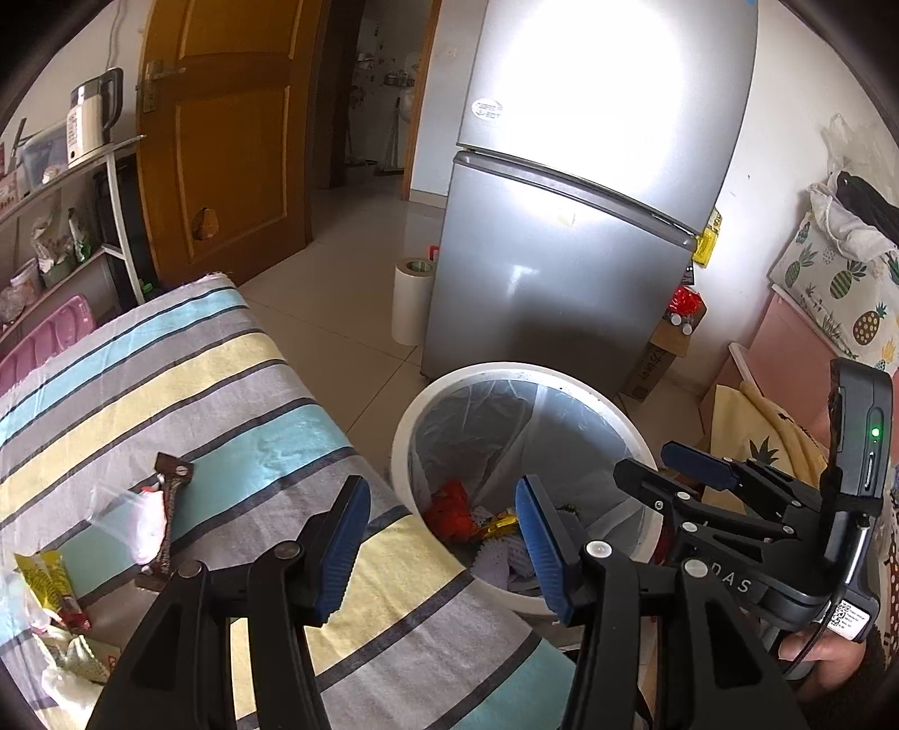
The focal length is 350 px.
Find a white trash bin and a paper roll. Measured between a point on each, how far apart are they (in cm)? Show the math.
White trash bin: pixel (491, 424), depth: about 38.9 cm
Paper roll: pixel (413, 277), depth: about 90.1 cm
Difference in the image plane: about 37.7 cm
Depth difference = 90.1 - 38.9 = 51.2 cm
Total distance = sqrt(difference in the image plane^2 + depth difference^2) = sqrt(37.7^2 + 51.2^2) = 63.6 cm
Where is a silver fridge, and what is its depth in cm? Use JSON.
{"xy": [607, 214], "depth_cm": 49.3}
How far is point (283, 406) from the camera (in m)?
0.22
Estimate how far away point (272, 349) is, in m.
0.26
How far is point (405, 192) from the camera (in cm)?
228.0
